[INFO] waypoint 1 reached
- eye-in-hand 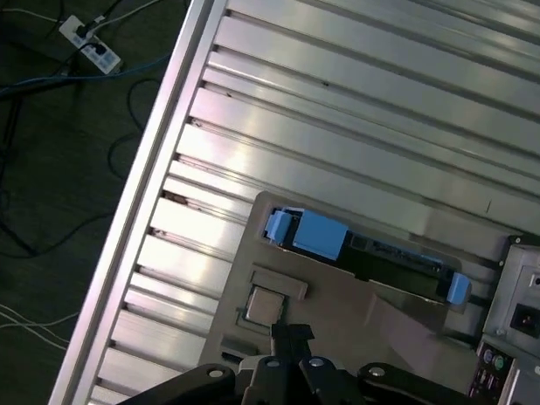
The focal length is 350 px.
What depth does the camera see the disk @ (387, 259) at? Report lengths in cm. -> ~19.6 cm
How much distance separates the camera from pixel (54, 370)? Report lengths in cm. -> ~115.9 cm
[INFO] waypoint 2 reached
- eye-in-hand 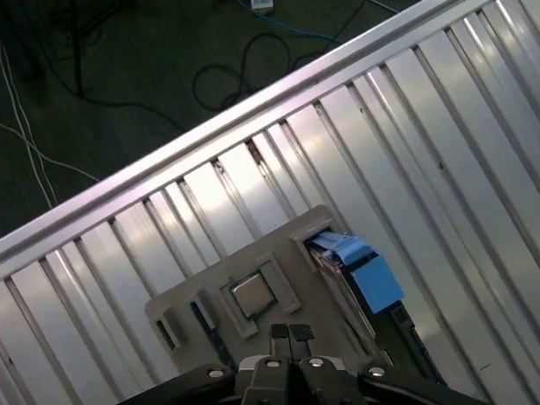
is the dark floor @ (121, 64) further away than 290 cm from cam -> Nope
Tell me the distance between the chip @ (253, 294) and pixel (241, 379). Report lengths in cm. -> ~22.3 cm
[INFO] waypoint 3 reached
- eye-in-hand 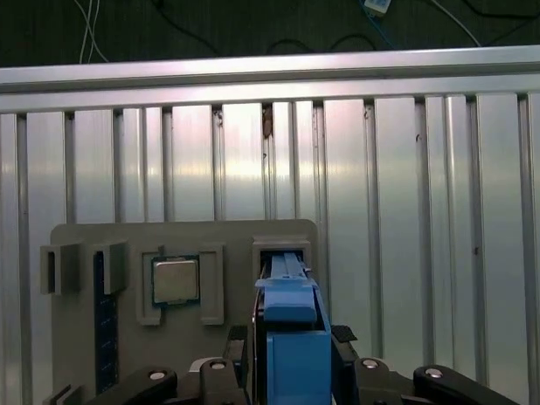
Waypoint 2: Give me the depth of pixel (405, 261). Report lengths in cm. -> ~35.4 cm
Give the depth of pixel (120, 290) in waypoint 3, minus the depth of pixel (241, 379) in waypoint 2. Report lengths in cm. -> 15.3 cm
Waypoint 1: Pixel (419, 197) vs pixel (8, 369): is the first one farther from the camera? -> Nope
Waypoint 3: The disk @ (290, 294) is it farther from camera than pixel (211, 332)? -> Nope
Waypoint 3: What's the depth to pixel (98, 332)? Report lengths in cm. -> ~24.0 cm
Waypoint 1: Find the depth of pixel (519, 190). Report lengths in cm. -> ~36.1 cm
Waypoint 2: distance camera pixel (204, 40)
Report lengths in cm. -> ~120.2 cm
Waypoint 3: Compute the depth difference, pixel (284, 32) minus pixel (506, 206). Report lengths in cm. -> ~85.2 cm
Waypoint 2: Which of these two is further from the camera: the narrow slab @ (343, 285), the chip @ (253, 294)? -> The chip
